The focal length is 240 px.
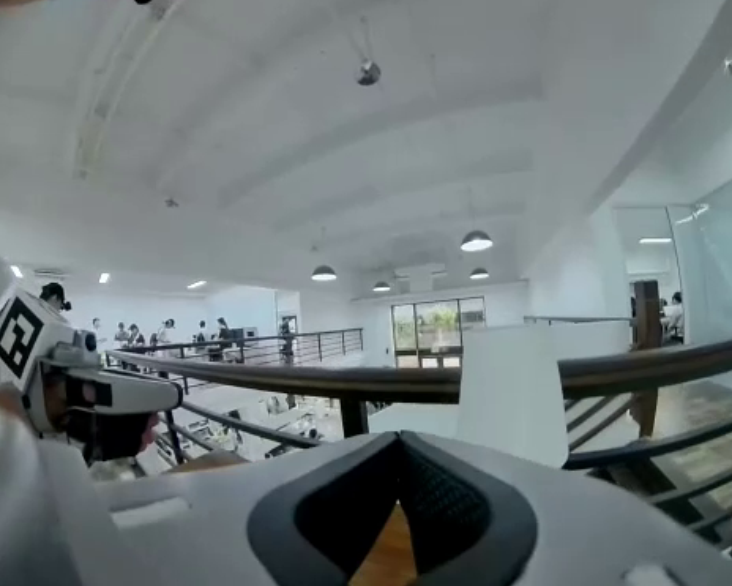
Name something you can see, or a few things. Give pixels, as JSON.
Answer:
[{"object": "shade", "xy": [515, 389]}]

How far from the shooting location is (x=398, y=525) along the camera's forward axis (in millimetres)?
347

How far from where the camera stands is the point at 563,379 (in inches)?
13.00

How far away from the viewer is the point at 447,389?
1.413 feet

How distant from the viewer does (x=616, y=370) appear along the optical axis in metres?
0.281

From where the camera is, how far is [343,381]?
0.553 m
